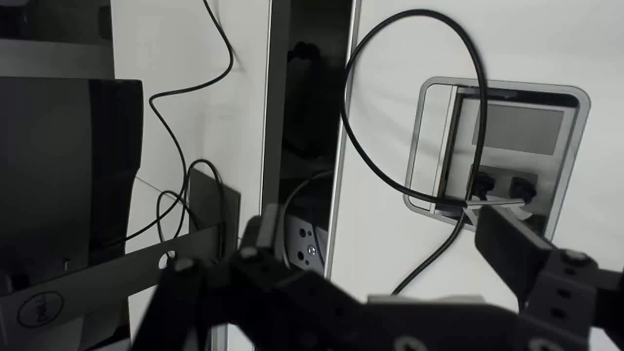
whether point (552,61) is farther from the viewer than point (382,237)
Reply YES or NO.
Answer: NO.
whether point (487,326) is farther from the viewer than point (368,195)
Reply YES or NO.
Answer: NO.
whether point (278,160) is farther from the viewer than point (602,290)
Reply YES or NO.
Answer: YES.
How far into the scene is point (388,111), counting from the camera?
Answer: Approximately 45.3 cm.
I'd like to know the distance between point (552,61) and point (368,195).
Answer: Approximately 25.5 cm.
